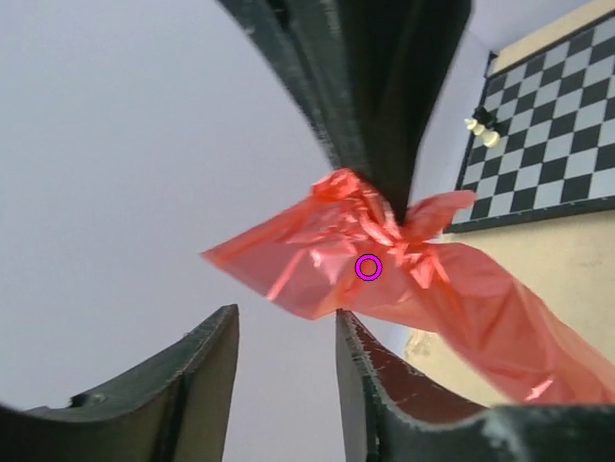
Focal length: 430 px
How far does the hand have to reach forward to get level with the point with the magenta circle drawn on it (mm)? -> about 13 millimetres
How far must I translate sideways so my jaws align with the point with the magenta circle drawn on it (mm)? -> 29 millimetres right
